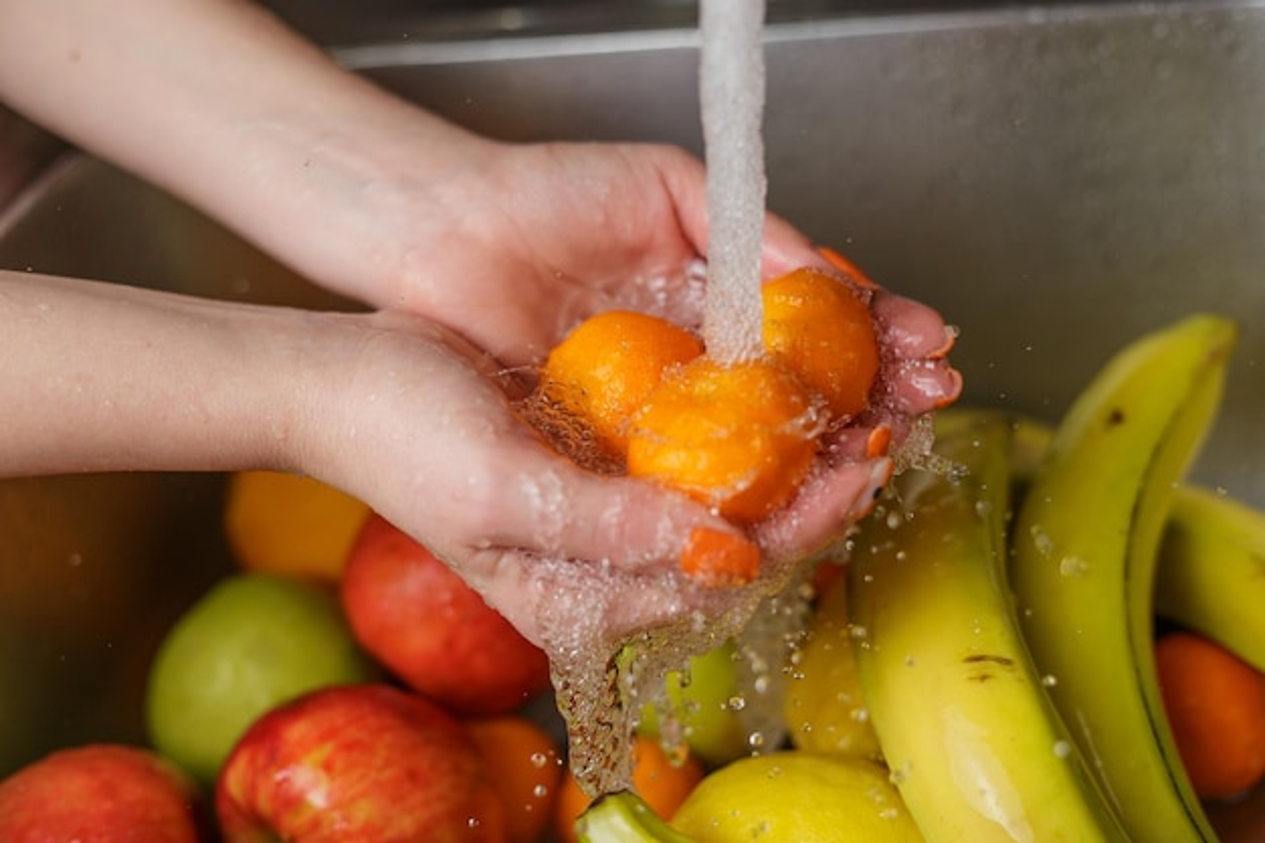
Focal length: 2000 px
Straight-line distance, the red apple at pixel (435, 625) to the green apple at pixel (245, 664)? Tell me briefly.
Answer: 0.058 m
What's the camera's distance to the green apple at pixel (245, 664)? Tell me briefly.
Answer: Maybe 0.586 m.
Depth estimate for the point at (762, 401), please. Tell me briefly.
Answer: Depth: 0.455 m.
